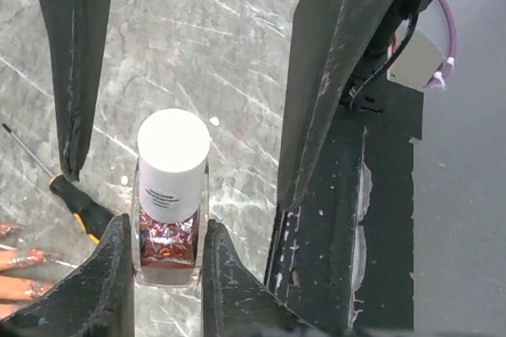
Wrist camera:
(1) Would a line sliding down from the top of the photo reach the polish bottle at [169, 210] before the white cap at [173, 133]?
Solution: no
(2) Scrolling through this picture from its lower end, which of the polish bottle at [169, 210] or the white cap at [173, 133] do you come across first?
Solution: the polish bottle
